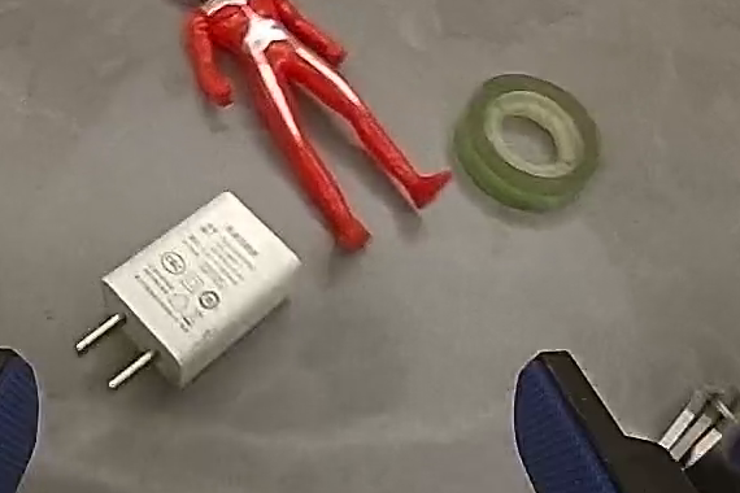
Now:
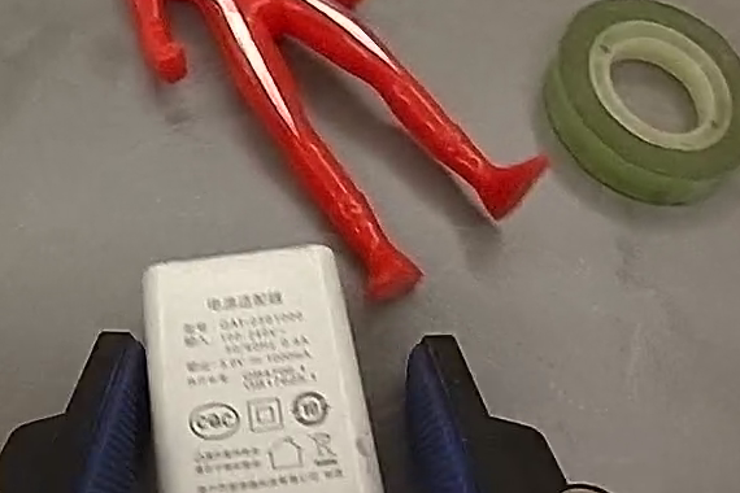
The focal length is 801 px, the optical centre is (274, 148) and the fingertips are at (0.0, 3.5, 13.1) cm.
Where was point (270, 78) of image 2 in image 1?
[287, 110]
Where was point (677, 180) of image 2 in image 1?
[537, 196]
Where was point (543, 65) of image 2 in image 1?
[456, 115]
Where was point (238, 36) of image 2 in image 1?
[266, 81]
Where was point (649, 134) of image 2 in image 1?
[521, 165]
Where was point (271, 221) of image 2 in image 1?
[277, 196]
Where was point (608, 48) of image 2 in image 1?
[501, 107]
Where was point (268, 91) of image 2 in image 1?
[285, 118]
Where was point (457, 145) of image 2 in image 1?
[398, 162]
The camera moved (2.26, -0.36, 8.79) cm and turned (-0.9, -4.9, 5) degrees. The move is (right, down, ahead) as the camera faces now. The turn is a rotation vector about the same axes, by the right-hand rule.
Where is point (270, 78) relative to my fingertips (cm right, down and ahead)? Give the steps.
In image 1: (287, 110)
Lens distortion: small
Without the rotation = (287, 110) rotated by (0.9, 4.9, -5) degrees = (352, 93)
Disparity in x = 352 − 270 = 82 px
Pixels from centre = 352 − 274 = 78 px
Depth = (focal length × move right − pixels from centre × move ahead) / disparity = (801 × 2.26 − 78 × 8.79) / 82 = (1810.26 − 685.62) / 82 = 1124.64 / 82 = 13.7 cm
Right of the camera = (x − centre x) × depth / focal length = (270 − 274) × 13.7 / 801 = -0.1 cm
Down from the camera = (y − centre y) × depth / focal length = (78 − 148) × 13.7 / 801 = -1.2 cm
From the fingertips = (right, down, depth) − fingertips = (-0.1, -1.2, 13.7) − (0.0, 3.5, 13.1) = (-0.1, -4.7, 0.6) cm
Between the fingers? no
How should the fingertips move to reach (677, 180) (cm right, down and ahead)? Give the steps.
In image 1: (537, 196)
Lens distortion: too large to triangulate
Estimated depth ≈ 14.1 cm
Right of the camera ≈ 7.8 cm
Down from the camera ≈ 0.6 cm
From the fingertips = (right, down, depth) − fingertips = (7.8, 0.6, 14.1) − (0.0, 3.5, 13.1) = (7.8, -2.9, 1.0) cm
Between the fingers? no
